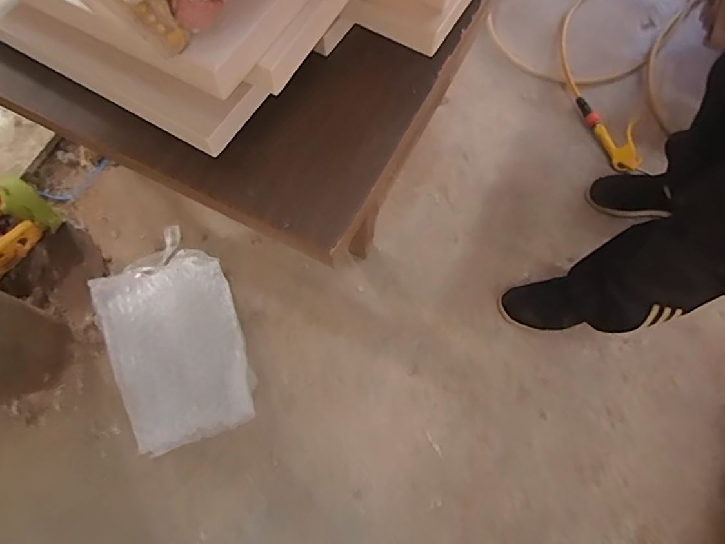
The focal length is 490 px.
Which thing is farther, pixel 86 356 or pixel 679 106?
pixel 679 106

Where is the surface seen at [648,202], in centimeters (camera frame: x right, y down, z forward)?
(56.8, -13.8, 97.6)

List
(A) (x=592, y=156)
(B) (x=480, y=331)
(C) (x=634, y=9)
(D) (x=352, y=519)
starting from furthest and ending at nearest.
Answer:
(C) (x=634, y=9) → (A) (x=592, y=156) → (B) (x=480, y=331) → (D) (x=352, y=519)

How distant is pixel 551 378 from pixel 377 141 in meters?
0.73

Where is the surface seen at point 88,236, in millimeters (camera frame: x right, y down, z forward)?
(-568, -73, 1019)

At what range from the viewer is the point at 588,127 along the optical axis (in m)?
1.11

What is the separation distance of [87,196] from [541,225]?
0.95 m

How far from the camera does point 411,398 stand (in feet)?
3.04

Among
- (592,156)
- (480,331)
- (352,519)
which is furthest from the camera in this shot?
(592,156)

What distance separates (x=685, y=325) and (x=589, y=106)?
1.730ft

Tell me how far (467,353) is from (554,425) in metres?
0.20

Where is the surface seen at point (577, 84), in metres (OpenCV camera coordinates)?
(0.503, -0.438, 1.151)

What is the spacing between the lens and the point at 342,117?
0.32 metres

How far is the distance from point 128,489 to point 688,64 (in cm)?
150.9

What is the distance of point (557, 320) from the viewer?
929 mm

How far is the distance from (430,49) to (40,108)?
0.852 feet

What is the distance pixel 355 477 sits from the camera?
0.88 meters

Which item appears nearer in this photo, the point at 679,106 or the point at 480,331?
the point at 480,331

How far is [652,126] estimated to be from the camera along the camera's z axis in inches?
47.15

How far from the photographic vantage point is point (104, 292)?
0.91 meters

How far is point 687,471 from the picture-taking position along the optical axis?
885 mm

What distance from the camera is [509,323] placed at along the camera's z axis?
962mm

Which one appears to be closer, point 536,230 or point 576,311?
point 576,311
